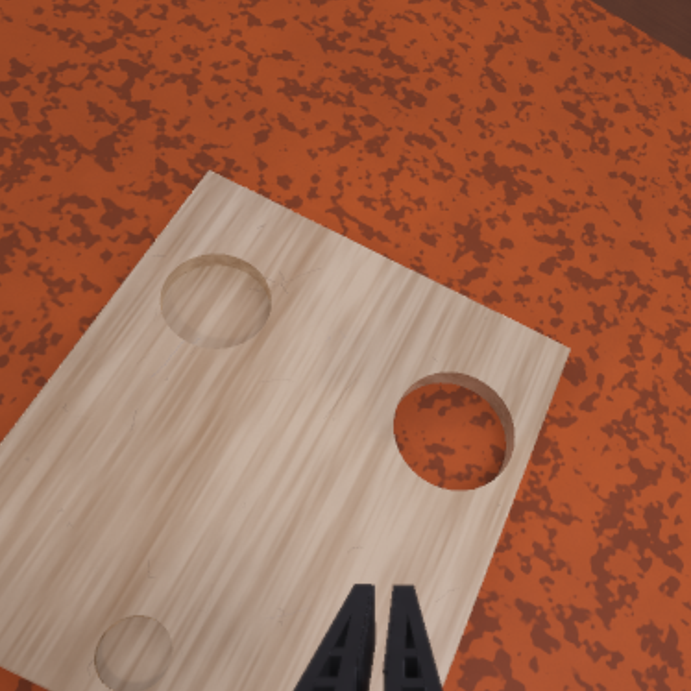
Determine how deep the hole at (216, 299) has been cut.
Roughly 0.007 m
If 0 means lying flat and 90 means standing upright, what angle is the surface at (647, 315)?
Roughly 0 deg
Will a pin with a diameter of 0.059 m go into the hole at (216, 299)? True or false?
False
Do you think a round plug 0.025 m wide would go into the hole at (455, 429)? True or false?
True
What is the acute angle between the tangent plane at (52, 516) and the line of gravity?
Roughly 90 deg
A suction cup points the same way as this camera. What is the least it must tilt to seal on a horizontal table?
Roughly 27 deg
